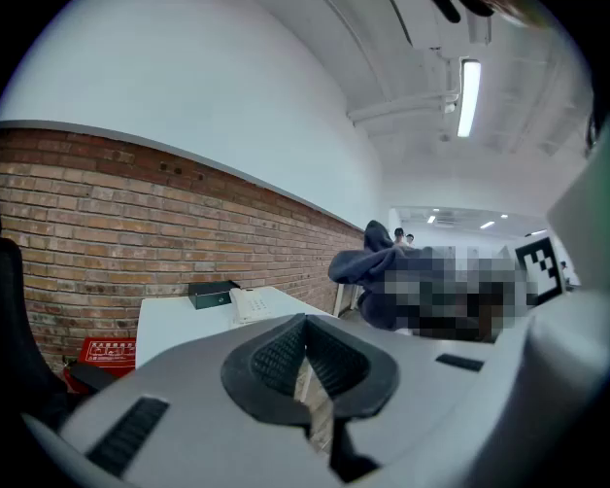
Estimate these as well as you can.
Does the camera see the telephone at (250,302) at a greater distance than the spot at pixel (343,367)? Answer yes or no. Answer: Yes
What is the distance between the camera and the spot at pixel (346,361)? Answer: 6.6 centimetres
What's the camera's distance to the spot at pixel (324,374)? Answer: 8.1 centimetres
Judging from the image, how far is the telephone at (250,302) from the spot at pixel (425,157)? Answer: 405.3 centimetres
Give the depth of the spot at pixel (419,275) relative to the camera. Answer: 12.4 centimetres
